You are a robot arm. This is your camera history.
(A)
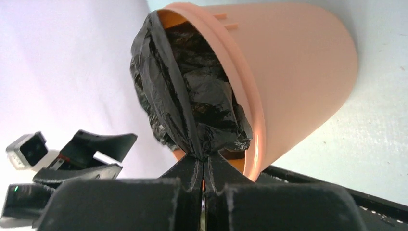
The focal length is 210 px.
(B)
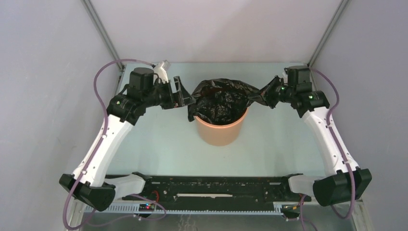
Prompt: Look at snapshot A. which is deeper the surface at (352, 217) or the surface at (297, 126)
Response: The surface at (297, 126)

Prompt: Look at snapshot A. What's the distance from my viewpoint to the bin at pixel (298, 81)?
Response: ~7.7 inches

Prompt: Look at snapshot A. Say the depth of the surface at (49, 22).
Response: ~26.8 inches

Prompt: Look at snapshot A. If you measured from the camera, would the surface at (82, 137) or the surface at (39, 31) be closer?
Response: The surface at (82, 137)

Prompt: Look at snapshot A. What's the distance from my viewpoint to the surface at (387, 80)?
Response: ~10.9 inches

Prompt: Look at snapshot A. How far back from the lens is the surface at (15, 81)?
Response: ~25.3 inches

